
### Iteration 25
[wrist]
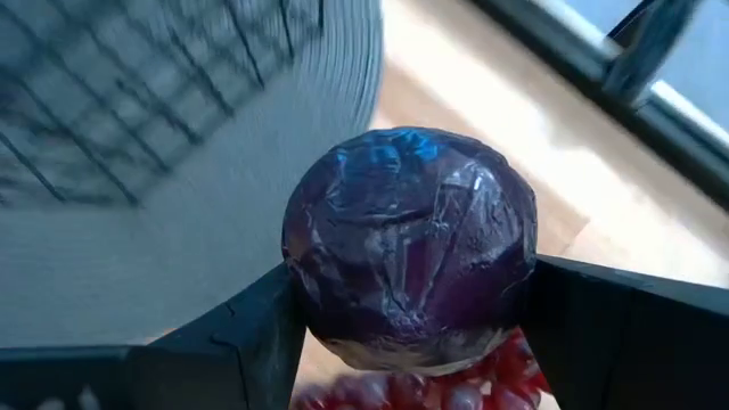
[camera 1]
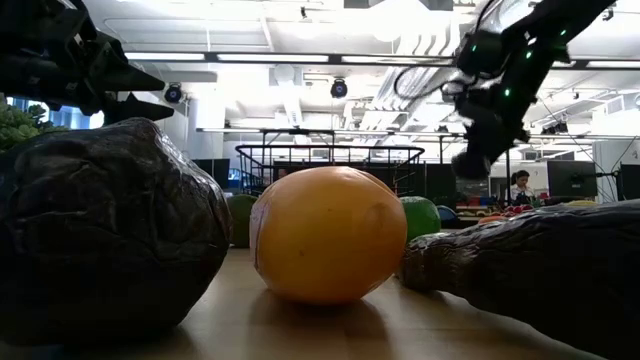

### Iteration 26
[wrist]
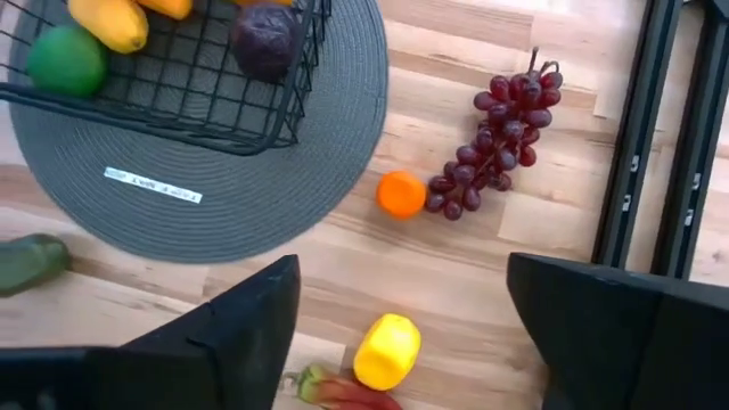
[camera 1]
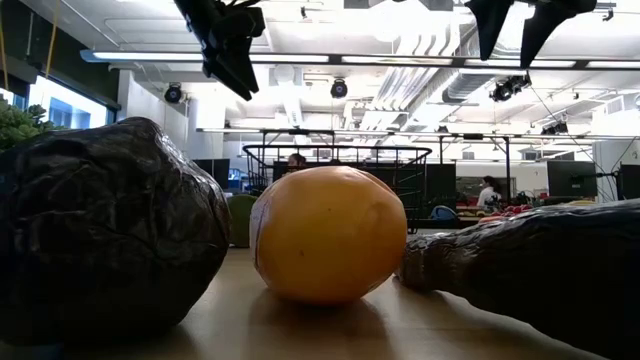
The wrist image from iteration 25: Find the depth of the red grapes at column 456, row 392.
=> The distance between the lens and the red grapes at column 456, row 392 is 6.6in.
